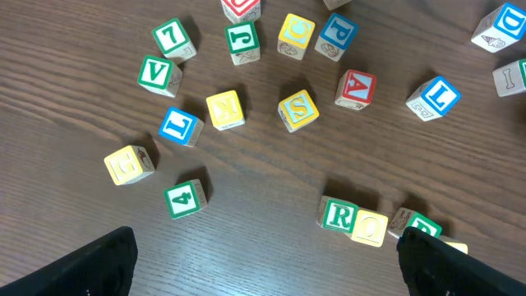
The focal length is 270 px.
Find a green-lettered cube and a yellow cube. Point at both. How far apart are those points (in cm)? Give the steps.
Green-lettered cube: at (159, 79), depth: about 26.2 cm
Yellow cube: at (223, 104), depth: about 26.0 cm
Offset in the image plane: about 6.9 cm
Depth offset = 26.2 - 26.0 = 0.2 cm
Distance = sqrt(offset in the image plane^2 + depth offset^2) = sqrt(6.9^2 + 0.2^2) = 6.9 cm
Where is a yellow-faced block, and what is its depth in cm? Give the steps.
Position in the image: (371, 221)
Opposite edges: (365, 244), (374, 212)
Size in pixels = sqrt((374 - 365)^2 + (244 - 212)^2) = 33 px
Real size: about 3.1 cm
Distance = focal length * real size / size in pixels = 270 * 3.1 / 33 = 25.4 cm
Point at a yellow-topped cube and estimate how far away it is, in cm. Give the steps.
Position in the image: (298, 112)
Opposite edges: (290, 97), (305, 124)
Size in pixels = sqrt((305 - 290)^2 + (124 - 97)^2) = 31 px
Real size: about 3.0 cm
Distance = focal length * real size / size in pixels = 270 * 3.0 / 31 = 26.1 cm
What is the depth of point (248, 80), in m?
0.291
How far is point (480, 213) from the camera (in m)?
0.279
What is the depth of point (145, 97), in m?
0.292
